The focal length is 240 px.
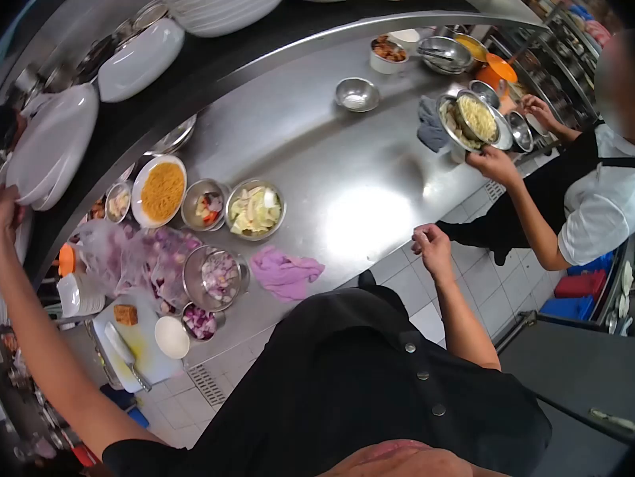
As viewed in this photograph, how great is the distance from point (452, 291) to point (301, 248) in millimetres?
433

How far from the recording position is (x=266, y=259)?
0.671 metres

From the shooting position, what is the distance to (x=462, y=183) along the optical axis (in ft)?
2.527

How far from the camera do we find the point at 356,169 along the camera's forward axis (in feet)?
2.464

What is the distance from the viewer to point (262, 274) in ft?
2.154

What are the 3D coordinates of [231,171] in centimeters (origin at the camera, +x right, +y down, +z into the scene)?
(-28.7, -22.3, 75.8)

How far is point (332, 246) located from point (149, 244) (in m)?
0.605

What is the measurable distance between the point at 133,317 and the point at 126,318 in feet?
0.107

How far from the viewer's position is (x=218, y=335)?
27.33 inches

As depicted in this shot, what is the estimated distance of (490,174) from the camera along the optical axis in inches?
18.14

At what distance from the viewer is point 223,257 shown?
2.317 ft

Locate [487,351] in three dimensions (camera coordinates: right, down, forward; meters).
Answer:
(0.332, 0.220, 0.353)

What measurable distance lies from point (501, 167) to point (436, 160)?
0.339 m

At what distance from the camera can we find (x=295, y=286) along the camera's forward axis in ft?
2.227

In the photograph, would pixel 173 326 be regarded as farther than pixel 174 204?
No

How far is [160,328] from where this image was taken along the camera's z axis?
602 mm

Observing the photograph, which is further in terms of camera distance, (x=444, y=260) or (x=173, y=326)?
(x=173, y=326)

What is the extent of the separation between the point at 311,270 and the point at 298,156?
0.362 metres

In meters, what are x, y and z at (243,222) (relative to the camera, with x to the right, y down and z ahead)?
(-0.211, -0.046, 0.678)

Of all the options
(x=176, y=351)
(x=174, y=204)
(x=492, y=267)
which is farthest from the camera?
(x=492, y=267)

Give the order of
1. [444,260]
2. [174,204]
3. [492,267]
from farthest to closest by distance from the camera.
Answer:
[492,267] > [174,204] > [444,260]

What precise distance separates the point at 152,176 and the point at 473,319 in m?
1.021

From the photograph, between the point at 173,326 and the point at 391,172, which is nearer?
the point at 173,326
